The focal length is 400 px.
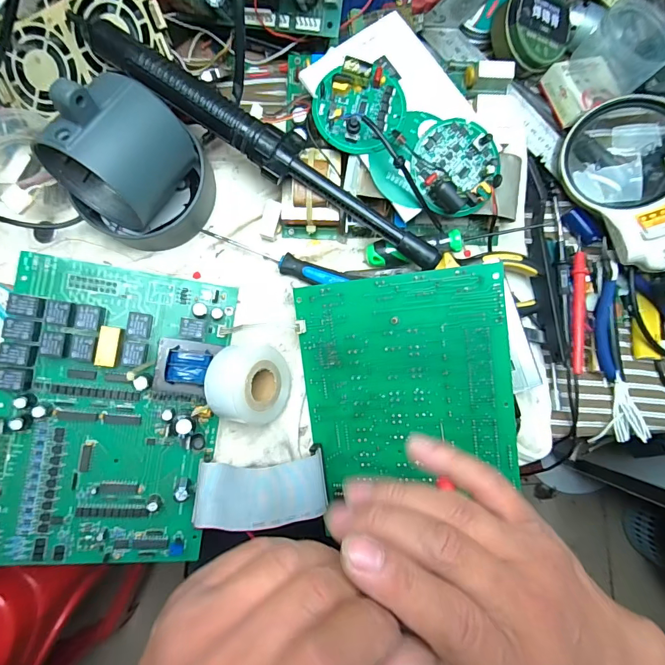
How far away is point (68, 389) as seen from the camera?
1.000ft

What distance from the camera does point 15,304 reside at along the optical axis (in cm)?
28.1

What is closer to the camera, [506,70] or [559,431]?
[506,70]

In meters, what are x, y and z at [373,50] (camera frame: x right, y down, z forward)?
(0.032, -0.222, 0.314)

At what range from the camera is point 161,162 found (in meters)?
0.287

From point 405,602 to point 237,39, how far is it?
0.358 m

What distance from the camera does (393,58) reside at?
1.033 feet

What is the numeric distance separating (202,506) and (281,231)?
238 millimetres

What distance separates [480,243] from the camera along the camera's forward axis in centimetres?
35.6

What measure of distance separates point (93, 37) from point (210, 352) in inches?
9.31

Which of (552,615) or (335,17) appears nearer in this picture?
(552,615)

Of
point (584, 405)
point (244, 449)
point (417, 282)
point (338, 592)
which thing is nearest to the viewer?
point (338, 592)

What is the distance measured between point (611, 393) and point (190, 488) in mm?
379

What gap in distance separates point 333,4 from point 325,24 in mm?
14

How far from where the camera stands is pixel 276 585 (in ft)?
0.491

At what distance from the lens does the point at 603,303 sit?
1.147 ft

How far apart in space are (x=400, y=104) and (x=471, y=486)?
27.8 centimetres

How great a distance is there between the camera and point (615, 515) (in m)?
0.992

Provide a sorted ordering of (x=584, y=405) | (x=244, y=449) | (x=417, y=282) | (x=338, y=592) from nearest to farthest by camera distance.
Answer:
1. (x=338, y=592)
2. (x=417, y=282)
3. (x=244, y=449)
4. (x=584, y=405)

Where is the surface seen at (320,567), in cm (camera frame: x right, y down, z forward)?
(-0.5, 9.2, 15.7)

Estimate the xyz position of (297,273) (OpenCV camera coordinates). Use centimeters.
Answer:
(-3.0, -5.0, 33.7)

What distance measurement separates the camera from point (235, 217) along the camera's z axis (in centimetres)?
35.5
